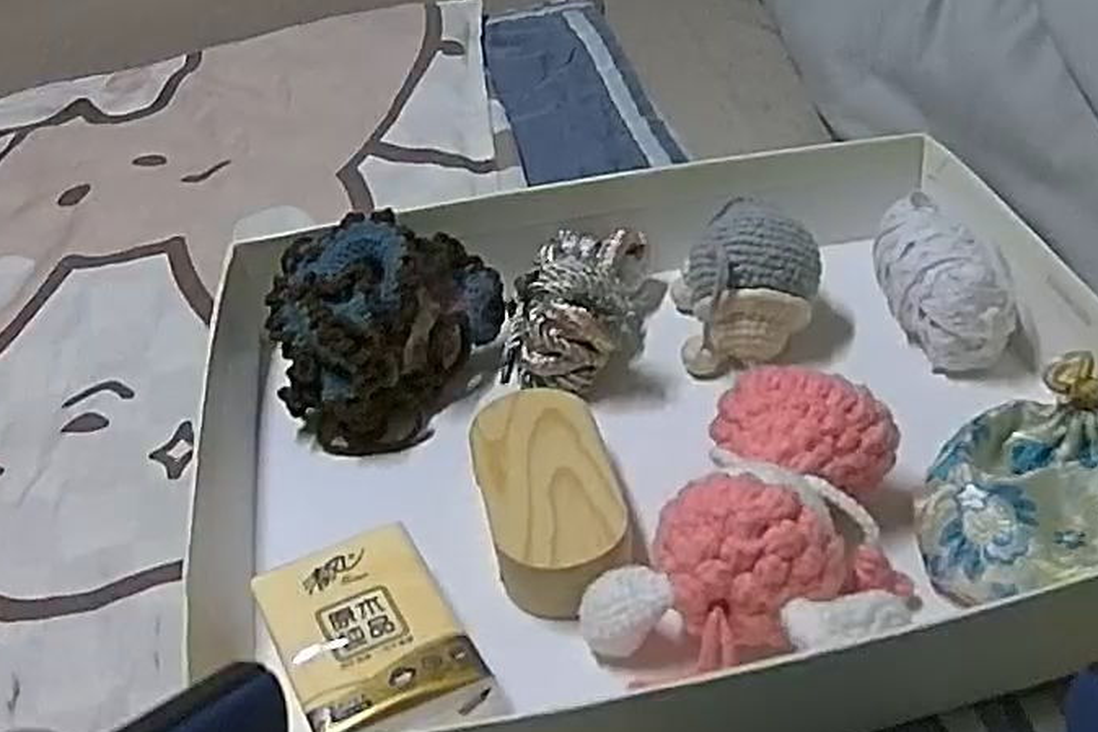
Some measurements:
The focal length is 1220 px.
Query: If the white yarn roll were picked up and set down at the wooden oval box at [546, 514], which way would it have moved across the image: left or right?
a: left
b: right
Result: a
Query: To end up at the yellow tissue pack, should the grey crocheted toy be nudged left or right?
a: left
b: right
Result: a
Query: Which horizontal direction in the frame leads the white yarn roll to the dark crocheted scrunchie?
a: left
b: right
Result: a
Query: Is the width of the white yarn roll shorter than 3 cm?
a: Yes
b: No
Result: b
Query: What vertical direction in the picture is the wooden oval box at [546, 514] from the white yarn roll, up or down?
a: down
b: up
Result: a
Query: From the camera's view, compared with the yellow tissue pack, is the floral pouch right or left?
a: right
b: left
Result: a
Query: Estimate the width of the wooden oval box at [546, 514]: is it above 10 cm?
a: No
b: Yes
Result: a
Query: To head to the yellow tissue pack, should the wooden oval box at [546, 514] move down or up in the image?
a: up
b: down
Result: b
